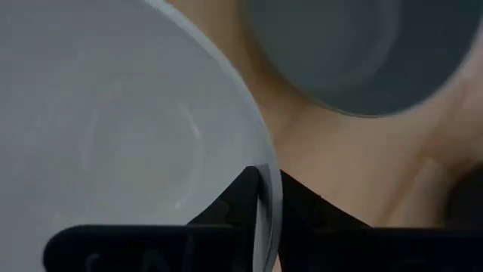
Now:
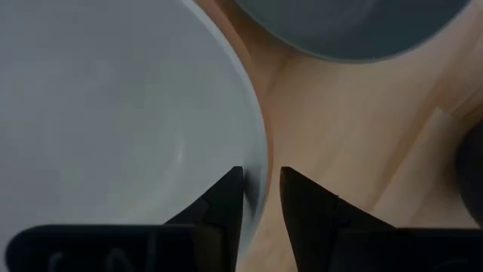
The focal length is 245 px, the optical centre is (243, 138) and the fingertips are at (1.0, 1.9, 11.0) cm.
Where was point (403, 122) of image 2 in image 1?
[399, 167]
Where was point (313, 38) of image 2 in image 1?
[325, 92]
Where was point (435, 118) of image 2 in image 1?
[428, 165]
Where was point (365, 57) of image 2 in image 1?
[368, 112]
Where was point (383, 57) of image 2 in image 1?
[382, 114]
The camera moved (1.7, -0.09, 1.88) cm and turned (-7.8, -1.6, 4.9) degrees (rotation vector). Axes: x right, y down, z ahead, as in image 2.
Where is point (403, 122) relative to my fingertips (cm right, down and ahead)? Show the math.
In image 1: (399, 167)
Lens distortion: small
Without the rotation = (399, 167) rotated by (7.8, 1.6, -4.9) degrees = (409, 120)
Disparity in x = 409 - 403 = 6 px, too small to triangulate
Depth ~ 19.5 cm
Right of the camera ~ 12.9 cm
Down from the camera ~ -1.3 cm
From the fingertips = (right, down, depth) - fingertips = (12.9, -1.3, 19.5) - (1.0, 1.9, 11.0) = (11.9, -3.2, 8.5) cm
Between the fingers? no
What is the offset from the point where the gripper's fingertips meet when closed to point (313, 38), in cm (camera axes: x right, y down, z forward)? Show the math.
In image 1: (325, 92)
Lens distortion: small
Without the rotation = (325, 92) rotated by (7.8, 1.6, -4.9) degrees = (330, 48)
Disparity in x = 330 - 313 = 17 px
Pixels from centre = 330 - 243 = 87 px
Depth = (focal length * move right - pixels from centre * move ahead) / disparity = (245 * 1.7 - 87 * 1.88) / 17 = (416.5 - 163.56) / 17 = 252.94 / 17 = 14.9 cm
Right of the camera = (x - centre x) * depth / focal length = (313 - 243) * 14.9 / 245 = 4.3 cm
Down from the camera = (y - centre y) * depth / focal length = (38 - 138) * 14.9 / 245 = -6.1 cm
From the fingertips = (right, down, depth) - fingertips = (4.3, -6.1, 14.9) - (1.0, 1.9, 11.0) = (3.3, -8.0, 3.9) cm
Between the fingers? no
